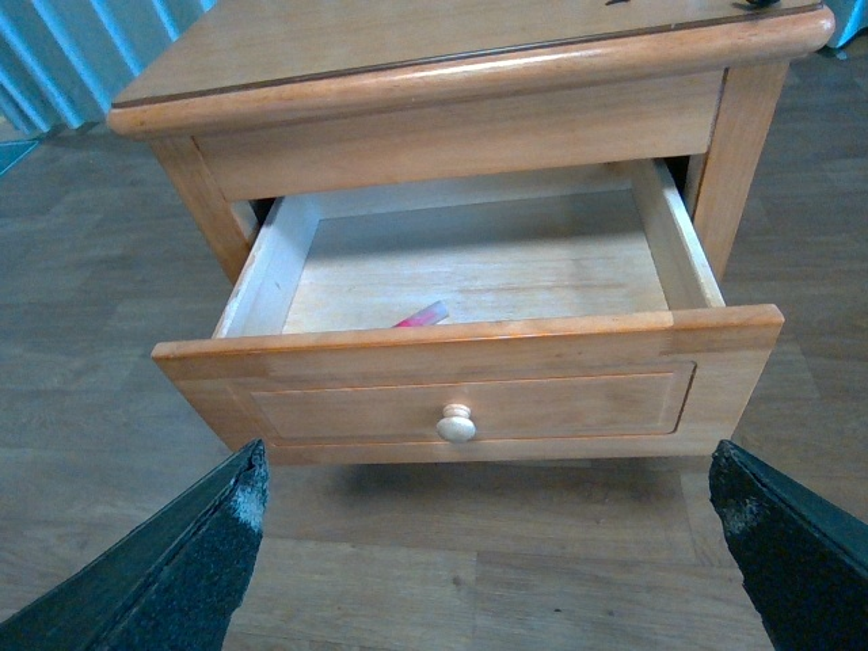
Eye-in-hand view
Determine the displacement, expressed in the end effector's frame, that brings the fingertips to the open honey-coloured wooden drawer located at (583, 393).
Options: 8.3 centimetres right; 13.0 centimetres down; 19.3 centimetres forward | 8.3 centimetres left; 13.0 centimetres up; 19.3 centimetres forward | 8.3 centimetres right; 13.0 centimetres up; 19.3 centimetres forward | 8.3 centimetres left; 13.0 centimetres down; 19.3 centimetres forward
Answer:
8.3 centimetres right; 13.0 centimetres down; 19.3 centimetres forward
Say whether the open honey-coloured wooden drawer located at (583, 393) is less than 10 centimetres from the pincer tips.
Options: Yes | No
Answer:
No
